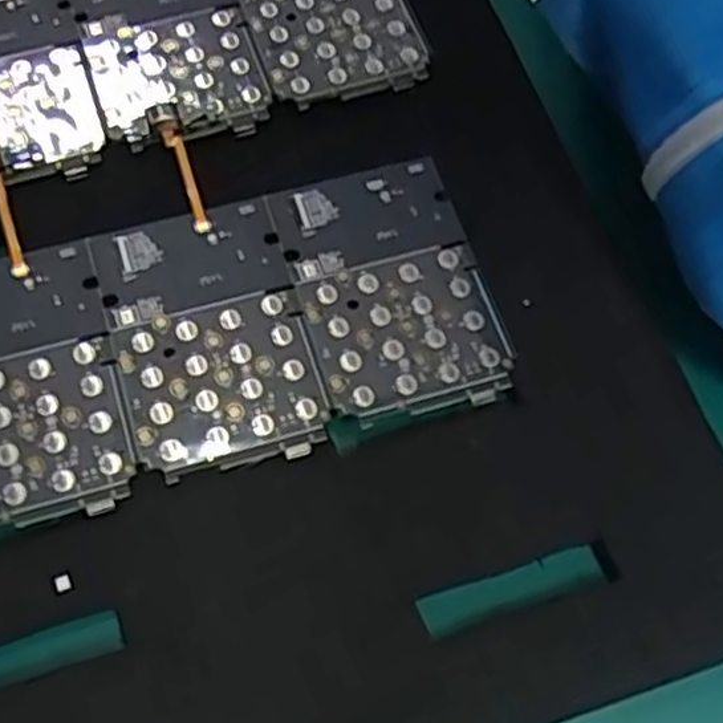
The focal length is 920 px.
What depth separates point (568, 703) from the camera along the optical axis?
244 mm

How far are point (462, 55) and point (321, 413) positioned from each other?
137mm

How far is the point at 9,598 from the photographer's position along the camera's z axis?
234mm

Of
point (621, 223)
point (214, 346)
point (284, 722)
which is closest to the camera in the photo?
point (284, 722)

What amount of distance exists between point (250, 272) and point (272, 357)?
2.8cm

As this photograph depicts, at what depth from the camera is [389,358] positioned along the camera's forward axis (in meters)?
0.266

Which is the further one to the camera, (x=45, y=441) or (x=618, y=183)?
(x=618, y=183)

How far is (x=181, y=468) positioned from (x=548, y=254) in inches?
5.63

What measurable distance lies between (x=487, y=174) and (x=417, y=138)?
0.027 meters

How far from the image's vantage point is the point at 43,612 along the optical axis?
0.235 meters

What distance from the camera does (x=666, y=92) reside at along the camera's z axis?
242 mm

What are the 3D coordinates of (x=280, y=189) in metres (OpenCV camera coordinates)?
(-0.025, -0.054, 0.283)

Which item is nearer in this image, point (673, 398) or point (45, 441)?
point (45, 441)

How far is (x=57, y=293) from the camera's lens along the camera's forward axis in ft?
0.860

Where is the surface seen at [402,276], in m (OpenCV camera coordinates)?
(0.012, -0.026, 0.276)

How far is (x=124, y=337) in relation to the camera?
260 millimetres

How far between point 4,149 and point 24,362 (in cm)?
7.5

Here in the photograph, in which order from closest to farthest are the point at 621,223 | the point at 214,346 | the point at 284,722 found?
1. the point at 284,722
2. the point at 214,346
3. the point at 621,223

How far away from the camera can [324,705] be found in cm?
23.9

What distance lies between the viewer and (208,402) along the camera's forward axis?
0.256 metres

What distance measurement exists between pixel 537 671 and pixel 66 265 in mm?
174

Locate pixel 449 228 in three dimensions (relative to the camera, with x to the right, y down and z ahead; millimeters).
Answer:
(27, -41, 283)

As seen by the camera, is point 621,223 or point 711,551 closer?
point 711,551
